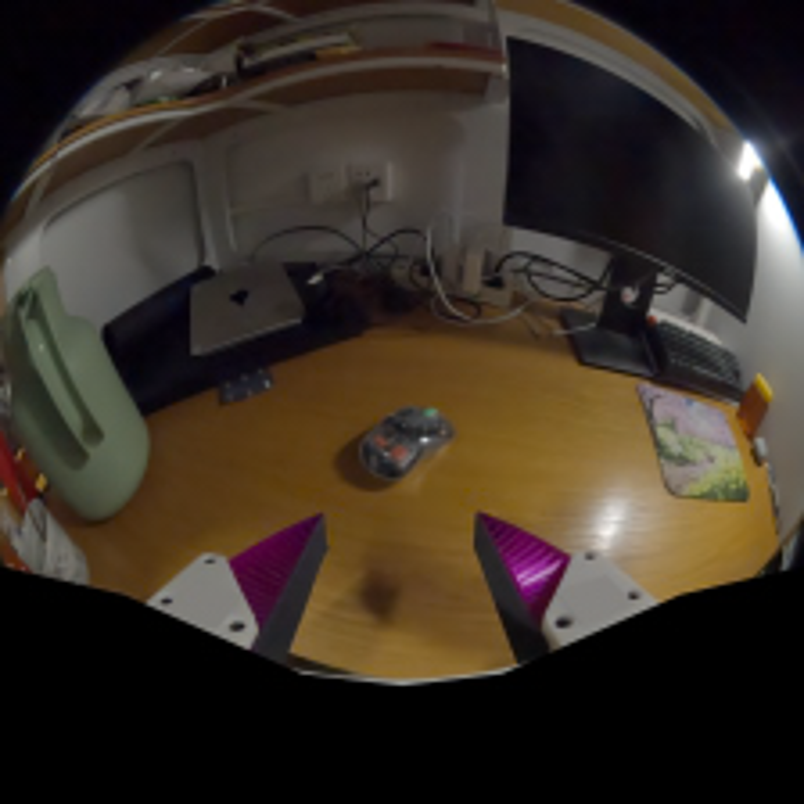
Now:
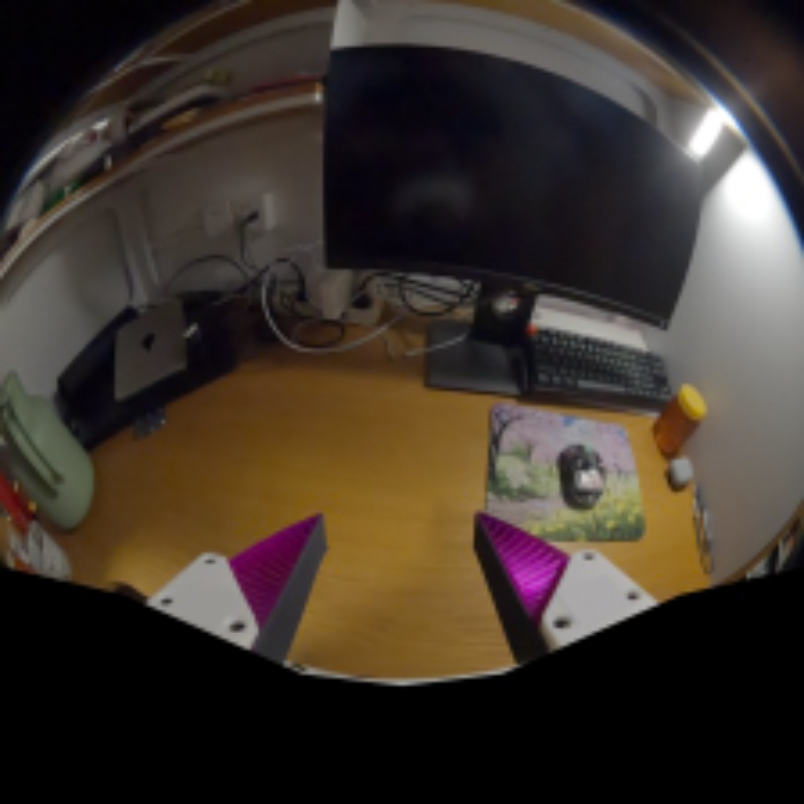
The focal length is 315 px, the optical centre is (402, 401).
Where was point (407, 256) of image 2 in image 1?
[583, 227]
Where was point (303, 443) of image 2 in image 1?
[480, 409]
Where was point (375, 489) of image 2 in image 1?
[573, 456]
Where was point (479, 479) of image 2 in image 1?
[647, 446]
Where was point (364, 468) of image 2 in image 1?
[555, 435]
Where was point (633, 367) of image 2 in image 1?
[720, 360]
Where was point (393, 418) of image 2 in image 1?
[563, 389]
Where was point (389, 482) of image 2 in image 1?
[583, 449]
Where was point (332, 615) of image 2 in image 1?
hidden
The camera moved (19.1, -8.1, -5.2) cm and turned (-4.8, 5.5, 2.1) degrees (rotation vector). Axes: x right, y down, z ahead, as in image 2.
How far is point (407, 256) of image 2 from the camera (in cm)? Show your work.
Same point in image 1: (583, 227)
Lens distortion: too large to triangulate
Estimated depth ≈ 36.4 cm
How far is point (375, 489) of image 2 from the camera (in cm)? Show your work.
Same point in image 1: (573, 456)
Lens distortion: too large to triangulate
Estimated depth ≈ 37.4 cm
